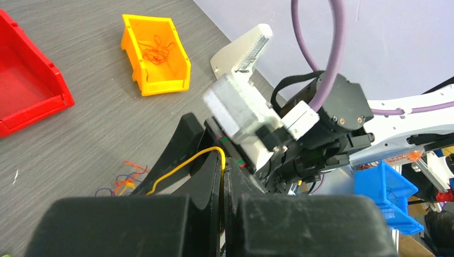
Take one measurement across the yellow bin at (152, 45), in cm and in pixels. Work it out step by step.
True size ≈ 18.6 cm
Opposite edges: (142, 16), (168, 92)
Size in pixels = √((168 − 142)² + (92 − 16)²) = 80 px
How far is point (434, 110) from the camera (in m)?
0.303
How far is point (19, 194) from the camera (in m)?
0.368
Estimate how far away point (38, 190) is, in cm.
38.2
